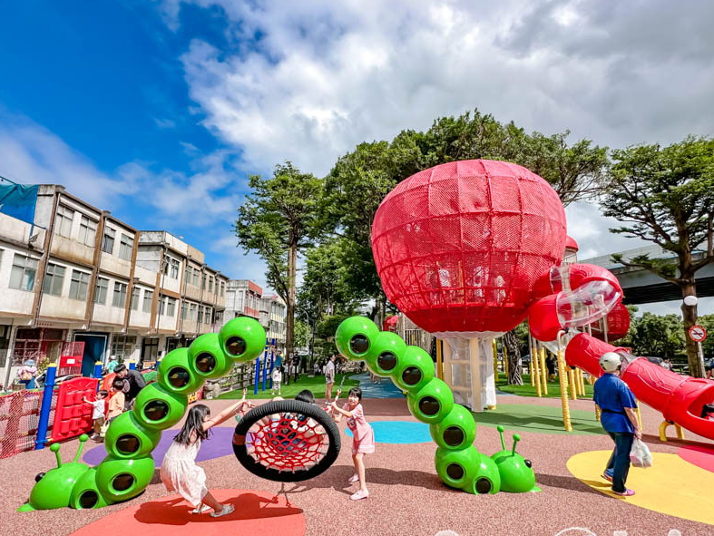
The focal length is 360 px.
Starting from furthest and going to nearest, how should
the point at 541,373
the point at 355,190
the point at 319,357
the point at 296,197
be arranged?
the point at 319,357 → the point at 296,197 → the point at 355,190 → the point at 541,373

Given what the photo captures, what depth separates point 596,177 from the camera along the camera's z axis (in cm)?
2173

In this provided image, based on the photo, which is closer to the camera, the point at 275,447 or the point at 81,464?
the point at 275,447

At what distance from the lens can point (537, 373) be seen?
16842 millimetres

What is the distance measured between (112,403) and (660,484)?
1063 centimetres

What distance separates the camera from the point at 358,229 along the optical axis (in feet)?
77.9

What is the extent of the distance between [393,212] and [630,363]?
6.93 metres

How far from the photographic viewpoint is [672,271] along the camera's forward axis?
1826cm

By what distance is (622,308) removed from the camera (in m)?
11.2

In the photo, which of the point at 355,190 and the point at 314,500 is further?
the point at 355,190

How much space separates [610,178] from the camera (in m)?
20.2

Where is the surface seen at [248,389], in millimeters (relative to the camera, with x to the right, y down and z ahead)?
(-5695, 6443, 19088)

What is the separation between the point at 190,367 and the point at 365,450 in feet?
8.99

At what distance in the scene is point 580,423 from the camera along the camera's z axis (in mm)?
10137

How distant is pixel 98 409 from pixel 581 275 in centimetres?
1283

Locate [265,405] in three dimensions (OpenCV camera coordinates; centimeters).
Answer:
(-108, 165, 429)

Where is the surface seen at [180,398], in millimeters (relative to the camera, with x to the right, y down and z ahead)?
(-2411, 1798, 4979)

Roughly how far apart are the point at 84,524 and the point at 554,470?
6.92 metres

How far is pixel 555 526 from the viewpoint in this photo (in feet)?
13.2

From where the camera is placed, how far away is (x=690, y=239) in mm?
18361

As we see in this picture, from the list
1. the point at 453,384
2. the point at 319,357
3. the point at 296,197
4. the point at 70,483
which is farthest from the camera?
the point at 319,357

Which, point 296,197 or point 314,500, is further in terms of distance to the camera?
point 296,197

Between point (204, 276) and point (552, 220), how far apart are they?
33.6 m
